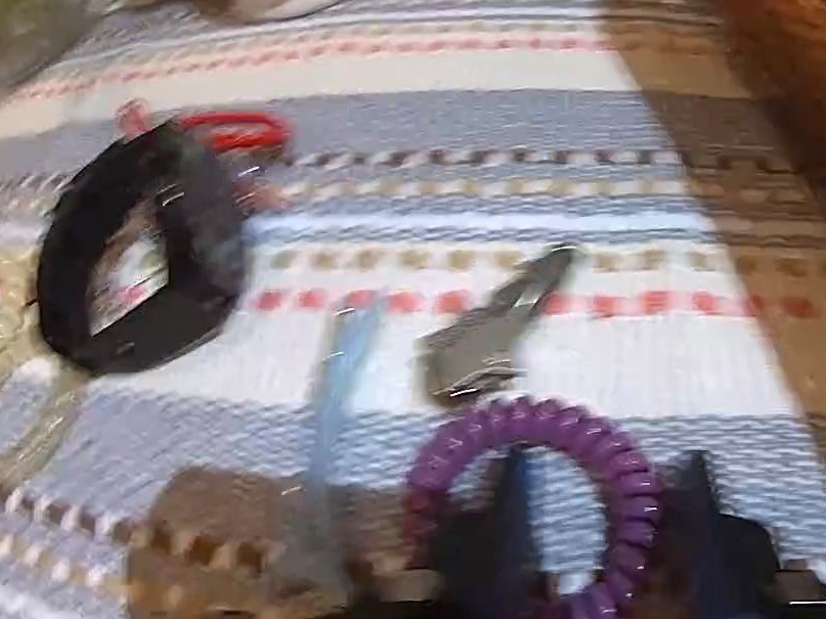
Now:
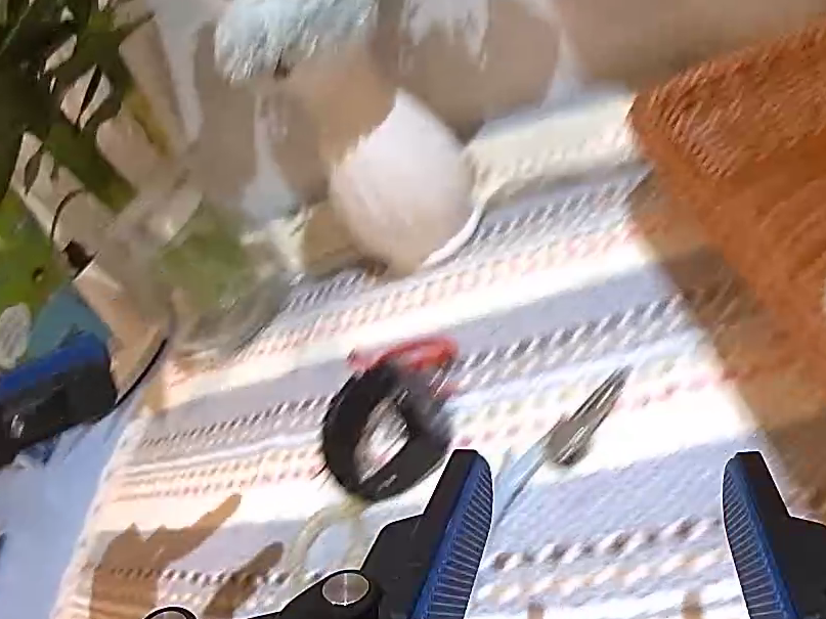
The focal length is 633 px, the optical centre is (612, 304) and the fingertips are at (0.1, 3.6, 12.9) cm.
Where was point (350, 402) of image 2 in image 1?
[102, 186]
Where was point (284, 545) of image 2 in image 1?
out of view
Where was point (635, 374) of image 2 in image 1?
[590, 258]
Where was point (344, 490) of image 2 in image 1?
[48, 348]
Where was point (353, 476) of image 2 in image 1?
[81, 320]
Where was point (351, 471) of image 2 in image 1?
[79, 309]
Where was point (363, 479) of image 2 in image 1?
[96, 330]
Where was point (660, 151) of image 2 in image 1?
out of view
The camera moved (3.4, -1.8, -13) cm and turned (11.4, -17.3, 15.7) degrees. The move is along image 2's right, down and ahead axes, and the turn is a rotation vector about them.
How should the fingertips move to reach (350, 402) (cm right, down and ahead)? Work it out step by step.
Same point in image 1: (102, 186)
Lens distortion: too large to triangulate
Estimated depth: about 30.0 cm
Right of the camera: about -13.4 cm
Down from the camera: about 5.0 cm
From the fingertips = (right, down, depth) - fingertips = (-13.4, 5.0, 30.0) - (0.1, 3.6, 12.9) = (-13.5, 1.4, 17.1) cm
Between the fingers? no
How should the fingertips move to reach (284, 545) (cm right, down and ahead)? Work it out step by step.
Same point in image 1: out of view, so can't triangulate
Estimated depth: about 28.1 cm
Right of the camera: about -17.2 cm
Down from the camera: about 12.6 cm
From the fingertips = (right, down, depth) - fingertips = (-17.2, 12.6, 28.1) - (0.1, 3.6, 12.9) = (-17.3, 9.0, 15.2) cm
Between the fingers? no
